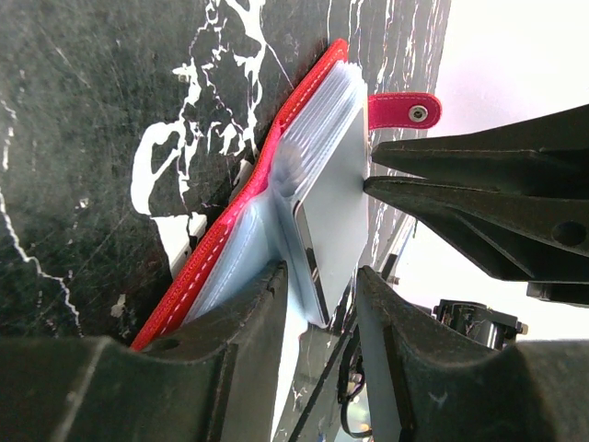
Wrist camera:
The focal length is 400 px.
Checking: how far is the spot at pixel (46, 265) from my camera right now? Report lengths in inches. 2.8
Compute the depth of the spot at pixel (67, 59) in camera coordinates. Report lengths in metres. 0.065
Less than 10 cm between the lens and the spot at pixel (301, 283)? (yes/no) no
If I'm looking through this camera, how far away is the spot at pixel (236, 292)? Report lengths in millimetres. 120
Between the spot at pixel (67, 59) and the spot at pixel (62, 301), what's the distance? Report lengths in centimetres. 4.2
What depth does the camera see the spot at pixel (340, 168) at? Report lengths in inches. 5.7
